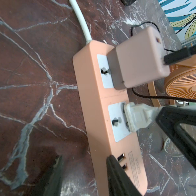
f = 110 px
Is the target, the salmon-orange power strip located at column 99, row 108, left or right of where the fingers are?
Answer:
Going by the photo, right.
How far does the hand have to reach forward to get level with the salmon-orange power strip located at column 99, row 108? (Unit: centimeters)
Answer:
2.7 centimeters ahead.
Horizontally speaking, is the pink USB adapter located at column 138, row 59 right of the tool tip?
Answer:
yes
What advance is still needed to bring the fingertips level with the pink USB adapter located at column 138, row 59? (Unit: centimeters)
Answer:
The pink USB adapter located at column 138, row 59: 3.6 centimeters.
